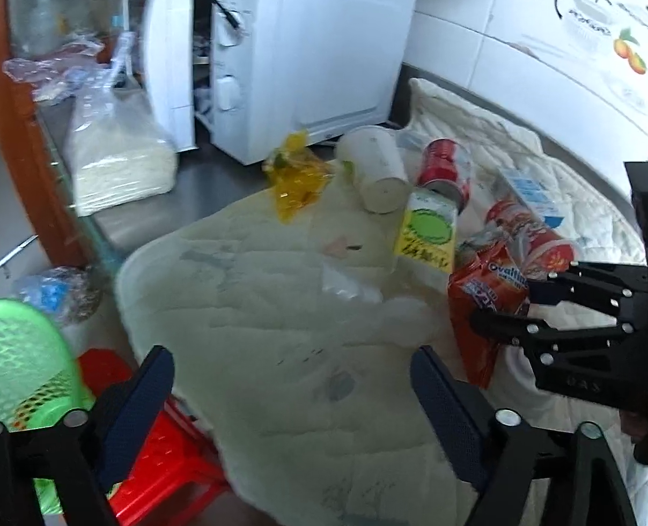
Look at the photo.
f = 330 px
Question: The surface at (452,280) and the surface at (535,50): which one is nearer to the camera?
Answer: surface at (452,280)

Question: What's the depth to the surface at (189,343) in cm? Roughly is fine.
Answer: 21

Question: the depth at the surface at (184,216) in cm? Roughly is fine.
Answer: 31

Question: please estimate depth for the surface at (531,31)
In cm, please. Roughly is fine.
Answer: 34

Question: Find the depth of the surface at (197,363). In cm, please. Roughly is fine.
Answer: 21

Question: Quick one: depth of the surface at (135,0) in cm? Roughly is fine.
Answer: 32

